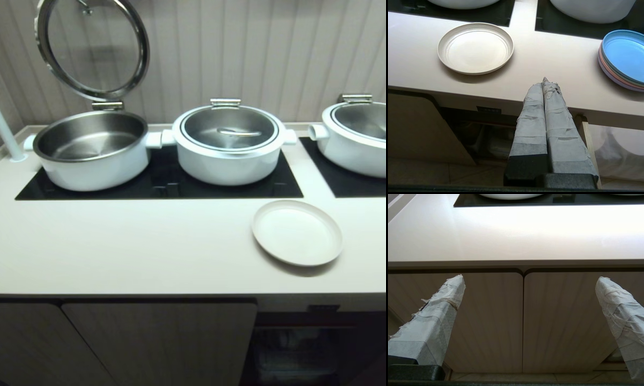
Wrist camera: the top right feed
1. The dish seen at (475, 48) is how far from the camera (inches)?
The camera is separated from the dish seen at (475, 48) by 19.3 in.
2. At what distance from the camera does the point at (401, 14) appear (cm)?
The z-distance from the camera to the point at (401, 14) is 54.4 cm.
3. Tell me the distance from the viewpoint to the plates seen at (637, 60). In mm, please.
The plates seen at (637, 60) has a depth from the camera of 465 mm.
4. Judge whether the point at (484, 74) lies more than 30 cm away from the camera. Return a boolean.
true
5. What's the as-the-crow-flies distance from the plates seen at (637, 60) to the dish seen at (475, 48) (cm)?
The plates seen at (637, 60) and the dish seen at (475, 48) are 45.9 cm apart.
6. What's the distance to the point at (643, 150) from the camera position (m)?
The point at (643, 150) is at a depth of 0.766 m.
